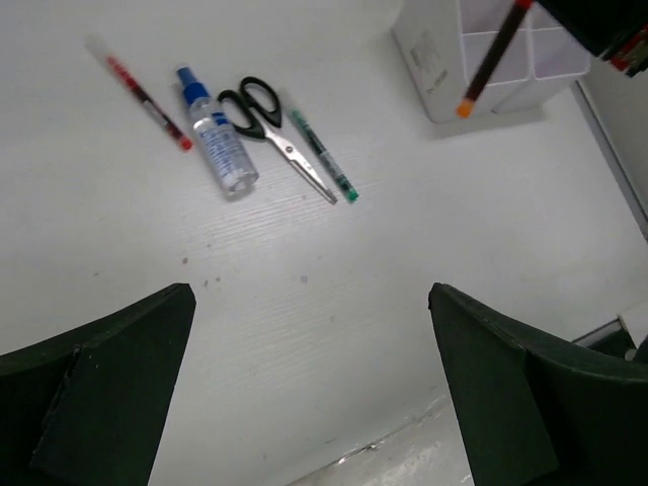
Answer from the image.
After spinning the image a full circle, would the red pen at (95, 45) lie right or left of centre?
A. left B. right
A.

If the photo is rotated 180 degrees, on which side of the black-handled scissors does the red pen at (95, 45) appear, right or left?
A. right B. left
A.

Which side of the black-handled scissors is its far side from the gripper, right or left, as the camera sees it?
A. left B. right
A.

